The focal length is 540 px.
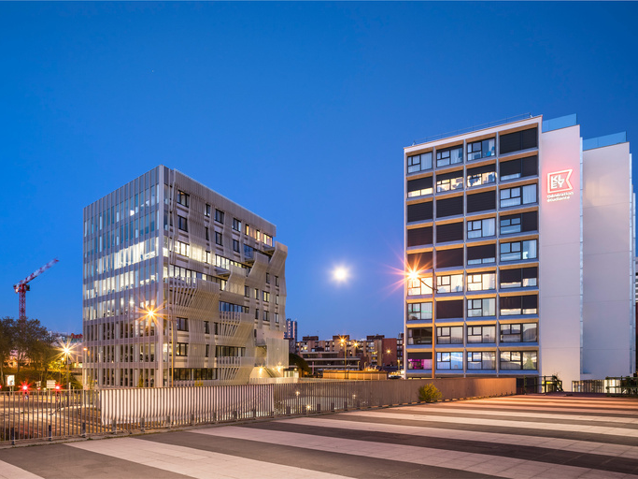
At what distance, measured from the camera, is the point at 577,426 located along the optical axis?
67.9ft

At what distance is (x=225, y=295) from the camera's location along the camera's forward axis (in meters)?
74.3

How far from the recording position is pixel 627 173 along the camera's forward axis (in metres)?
60.0

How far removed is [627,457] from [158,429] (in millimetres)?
14724

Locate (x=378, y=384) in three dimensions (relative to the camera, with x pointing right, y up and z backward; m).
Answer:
(3.24, -7.87, -29.15)

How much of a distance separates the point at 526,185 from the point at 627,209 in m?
11.2

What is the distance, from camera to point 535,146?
61.2 metres

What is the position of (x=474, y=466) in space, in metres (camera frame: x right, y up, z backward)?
(3.68, -5.35, -12.64)

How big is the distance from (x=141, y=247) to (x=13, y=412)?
178 ft

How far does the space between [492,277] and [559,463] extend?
169 ft

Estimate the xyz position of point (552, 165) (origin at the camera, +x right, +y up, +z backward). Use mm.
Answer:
(26090, 8292, -59609)

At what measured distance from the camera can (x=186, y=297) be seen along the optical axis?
6738cm

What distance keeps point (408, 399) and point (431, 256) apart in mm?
37655

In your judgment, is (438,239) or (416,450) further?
(438,239)

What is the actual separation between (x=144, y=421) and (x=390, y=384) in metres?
15.1

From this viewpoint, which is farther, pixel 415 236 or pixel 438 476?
pixel 415 236

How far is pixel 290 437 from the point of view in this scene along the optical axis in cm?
1776

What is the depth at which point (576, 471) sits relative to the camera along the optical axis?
1211cm

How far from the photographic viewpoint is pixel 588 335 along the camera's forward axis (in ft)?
200

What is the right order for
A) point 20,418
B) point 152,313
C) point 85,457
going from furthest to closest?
point 152,313 → point 20,418 → point 85,457

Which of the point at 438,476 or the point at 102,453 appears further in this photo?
the point at 102,453

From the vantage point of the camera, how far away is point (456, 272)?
6491 centimetres

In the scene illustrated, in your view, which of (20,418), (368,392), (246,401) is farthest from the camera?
(368,392)
